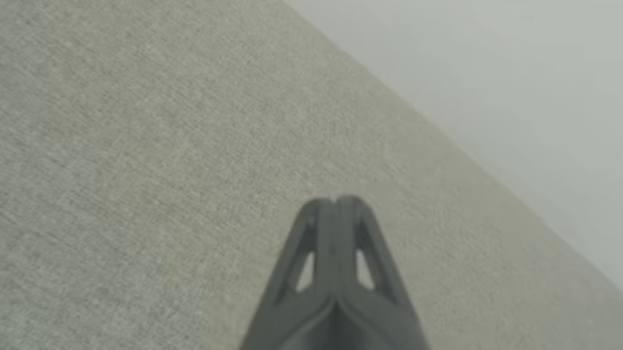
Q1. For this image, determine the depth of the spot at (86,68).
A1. I'd say 0.252 metres.

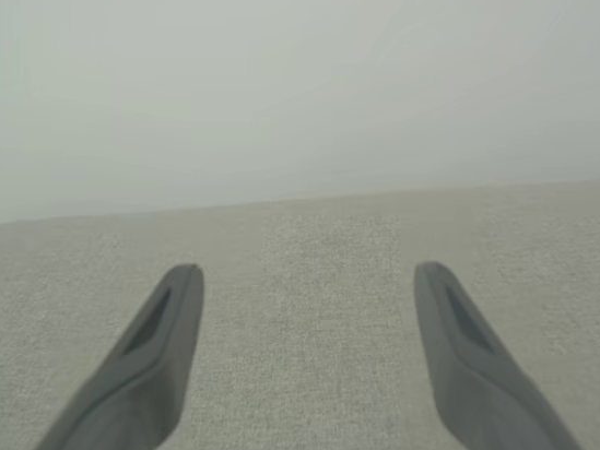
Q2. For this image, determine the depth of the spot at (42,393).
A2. I'd say 0.271 metres.

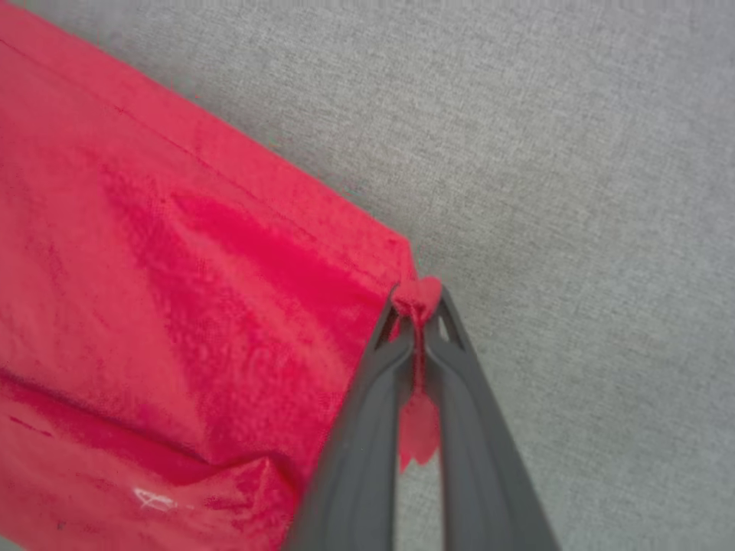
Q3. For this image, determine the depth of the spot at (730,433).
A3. I'd say 0.140 metres.

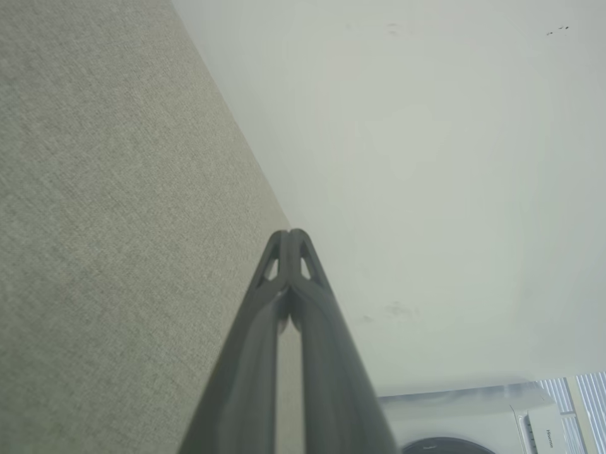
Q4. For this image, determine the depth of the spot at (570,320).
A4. I'd say 0.900 metres.

